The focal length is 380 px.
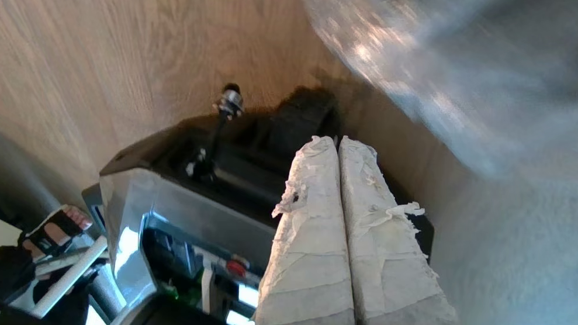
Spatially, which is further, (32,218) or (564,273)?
(32,218)

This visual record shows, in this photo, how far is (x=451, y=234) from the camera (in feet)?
2.038

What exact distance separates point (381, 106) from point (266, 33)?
18.8cm

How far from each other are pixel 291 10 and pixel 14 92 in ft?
2.766

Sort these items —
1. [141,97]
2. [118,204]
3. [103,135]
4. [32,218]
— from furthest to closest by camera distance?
[32,218] > [103,135] > [141,97] > [118,204]

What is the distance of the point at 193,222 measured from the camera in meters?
0.417

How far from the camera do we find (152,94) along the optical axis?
28.50 inches

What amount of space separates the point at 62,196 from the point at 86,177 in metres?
0.308

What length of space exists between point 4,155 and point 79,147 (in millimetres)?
534

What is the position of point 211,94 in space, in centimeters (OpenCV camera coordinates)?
(-13.1, -11.5, 65.0)

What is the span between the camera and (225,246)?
1.392 ft

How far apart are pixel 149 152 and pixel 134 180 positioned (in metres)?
0.037

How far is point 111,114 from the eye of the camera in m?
0.836

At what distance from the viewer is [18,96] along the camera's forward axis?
973 millimetres

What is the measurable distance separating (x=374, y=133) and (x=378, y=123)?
19mm

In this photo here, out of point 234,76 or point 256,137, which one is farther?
point 234,76

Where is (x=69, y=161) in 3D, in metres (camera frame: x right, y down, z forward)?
(-0.638, -0.003, 1.116)

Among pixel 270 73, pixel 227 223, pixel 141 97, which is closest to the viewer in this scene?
pixel 227 223

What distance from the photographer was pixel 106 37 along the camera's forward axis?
2.208ft

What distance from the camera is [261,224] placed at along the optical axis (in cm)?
36.7

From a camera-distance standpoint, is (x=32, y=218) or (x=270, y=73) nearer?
(x=270, y=73)

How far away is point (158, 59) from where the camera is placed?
0.653 m

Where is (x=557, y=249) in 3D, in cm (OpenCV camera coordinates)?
(40.7, 13.3, 54.8)
